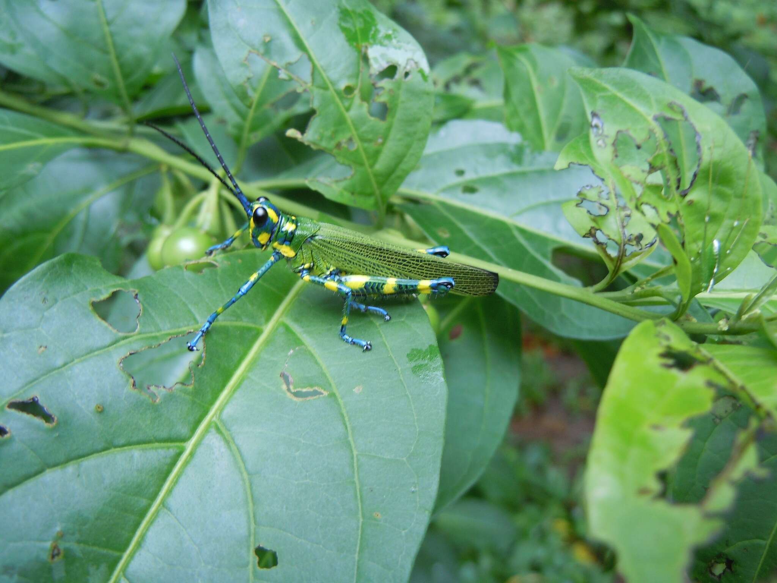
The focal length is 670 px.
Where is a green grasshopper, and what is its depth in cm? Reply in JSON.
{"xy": [338, 254], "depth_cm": 10.9}
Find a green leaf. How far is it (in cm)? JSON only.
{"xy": [506, 216], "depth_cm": 11.4}
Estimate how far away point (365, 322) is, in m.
0.099
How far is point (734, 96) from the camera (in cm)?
12.5
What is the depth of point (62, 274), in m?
0.090
